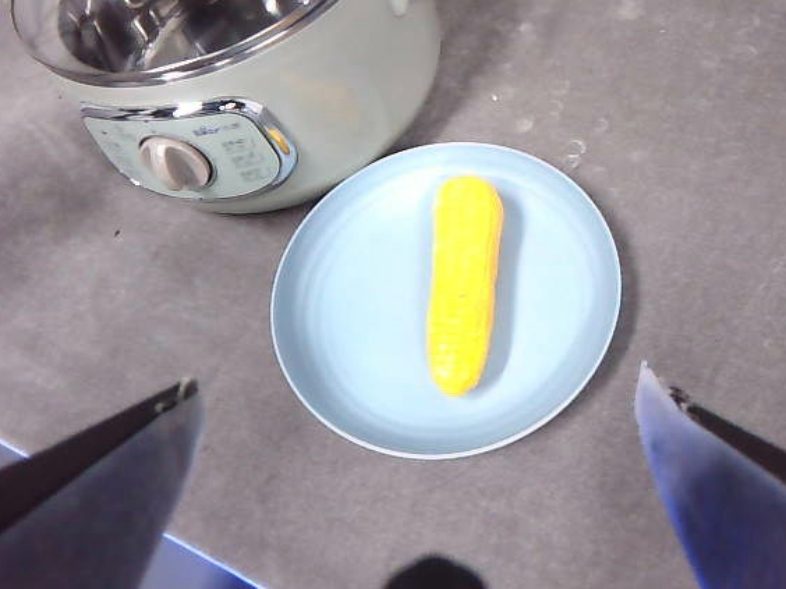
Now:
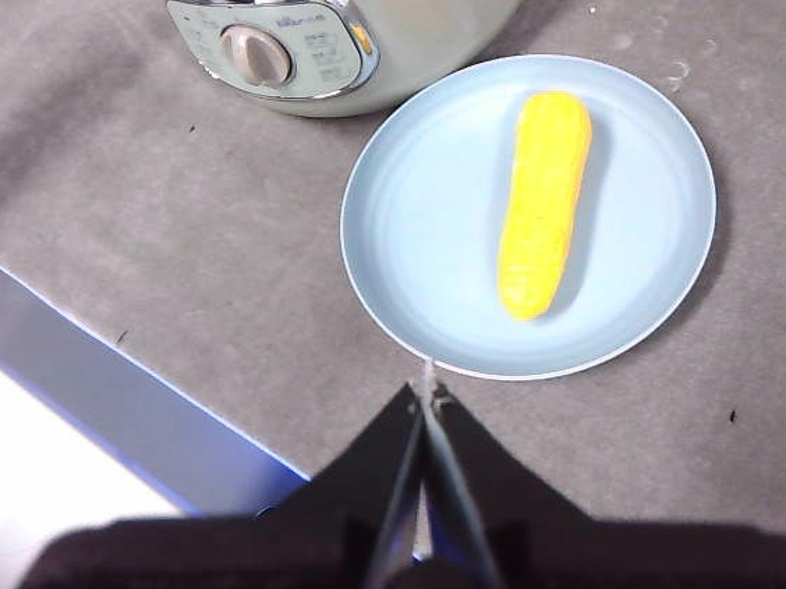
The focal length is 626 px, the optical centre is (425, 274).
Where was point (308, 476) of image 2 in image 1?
[256, 583]
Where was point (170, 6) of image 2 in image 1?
[88, 122]
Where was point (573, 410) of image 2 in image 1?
[512, 480]
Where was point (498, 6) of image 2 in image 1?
[406, 101]
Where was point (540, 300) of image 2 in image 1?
[469, 375]
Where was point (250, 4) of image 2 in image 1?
[167, 117]
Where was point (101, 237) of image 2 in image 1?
[25, 350]
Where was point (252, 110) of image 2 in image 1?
[177, 211]
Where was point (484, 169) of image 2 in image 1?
[407, 251]
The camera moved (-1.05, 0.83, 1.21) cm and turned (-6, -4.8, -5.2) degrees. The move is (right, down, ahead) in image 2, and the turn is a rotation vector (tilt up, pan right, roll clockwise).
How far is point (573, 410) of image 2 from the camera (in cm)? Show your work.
In image 1: (512, 480)
Lens distortion: small
Without the rotation = (512, 480) rotated by (6, 4.8, 5.2) degrees = (547, 421)
Parallax in x = 547 - 573 = -26 px
Pixels from centre = 547 - 425 = 122 px
Depth = (focal length × move right - pixels from centre × move ahead) / parallax = (626 × (-1.05) - 122 × 1.21) / (-26) = (-657.3 - 147.62) / (-26) = -804.92 / (-26) = 31.0 cm
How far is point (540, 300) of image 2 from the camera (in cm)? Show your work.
In image 1: (469, 375)
Lens distortion: small
Without the rotation = (469, 375) rotated by (6, 4.8, 5.2) degrees = (515, 315)
Parallax in x = 515 - 540 = -25 px
Pixels from centre = 515 - 425 = 90 px
Depth = (focal length × move right - pixels from centre × move ahead) / parallax = (626 × (-1.05) - 90 × 1.21) / (-25) = (-657.3 - 108.9) / (-25) = -766.2 / (-25) = 30.6 cm
